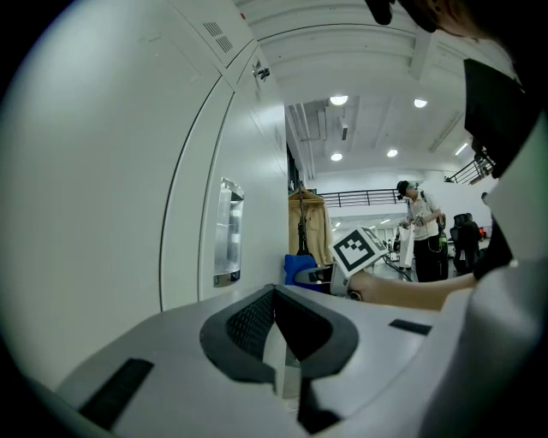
nearest pick (pixel (342,227), pixel (181,209))	pixel (181,209)
nearest pick (pixel (152,226), pixel (365,202))	pixel (152,226)
nearest pick (pixel (217,275), pixel (304,203))	pixel (217,275)
pixel (357,201) depth value (m)	5.43
